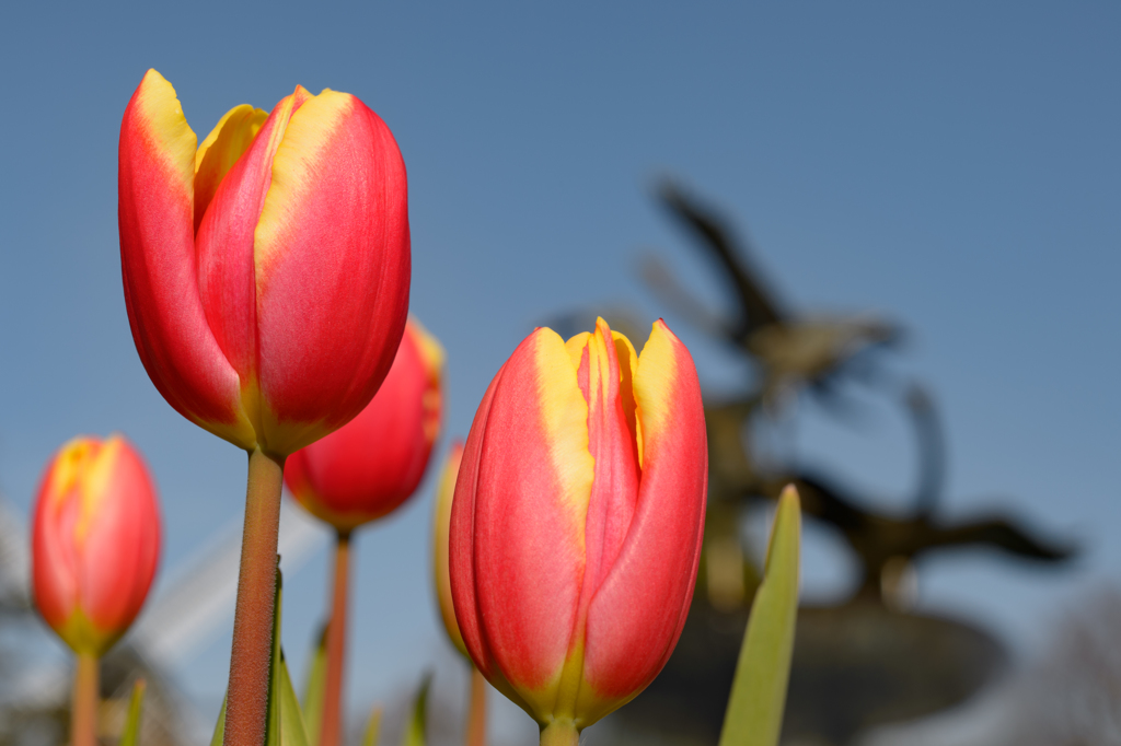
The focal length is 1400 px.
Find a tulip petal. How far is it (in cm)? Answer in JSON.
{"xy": [654, 535], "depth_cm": 25.1}
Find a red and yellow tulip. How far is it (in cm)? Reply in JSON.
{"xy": [264, 299], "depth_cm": 25.3}
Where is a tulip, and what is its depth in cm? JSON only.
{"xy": [579, 521], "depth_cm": 25.5}
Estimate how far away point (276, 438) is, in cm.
25.7
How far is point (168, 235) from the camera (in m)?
0.26
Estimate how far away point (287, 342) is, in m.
0.25
